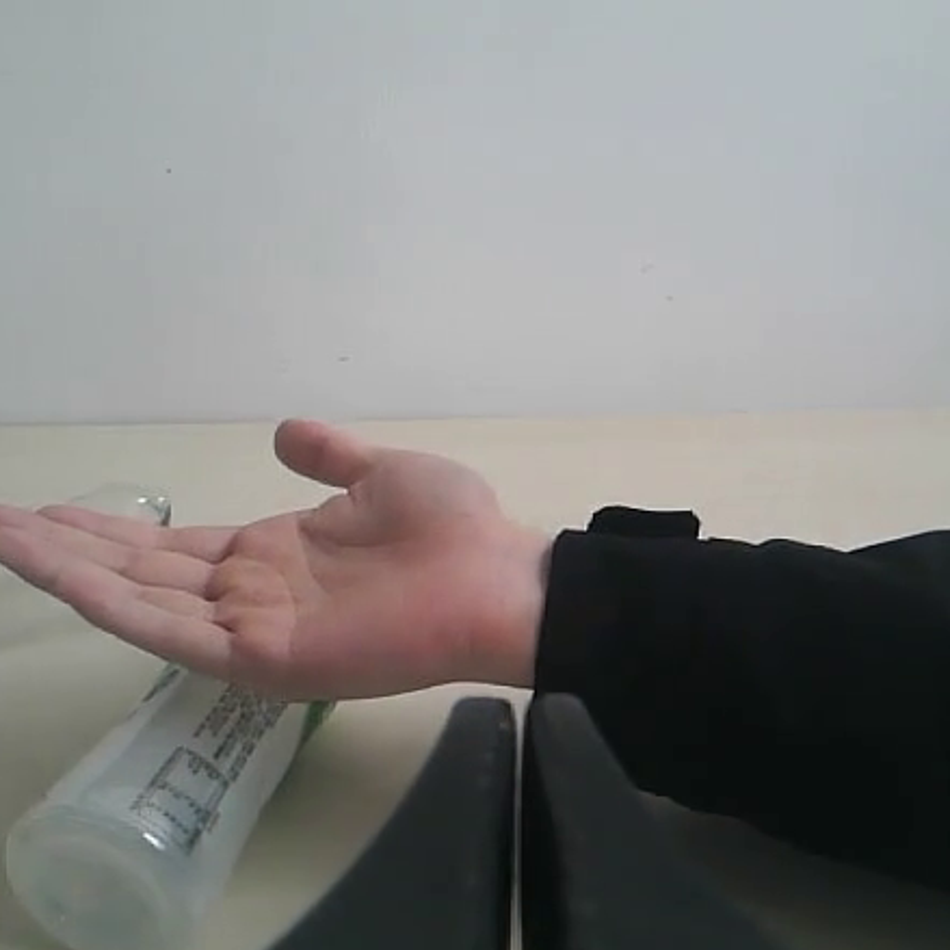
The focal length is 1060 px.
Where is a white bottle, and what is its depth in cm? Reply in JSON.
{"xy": [124, 853], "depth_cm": 30.3}
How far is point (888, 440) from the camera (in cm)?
65.4
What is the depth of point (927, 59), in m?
0.583
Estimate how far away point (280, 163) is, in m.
0.617
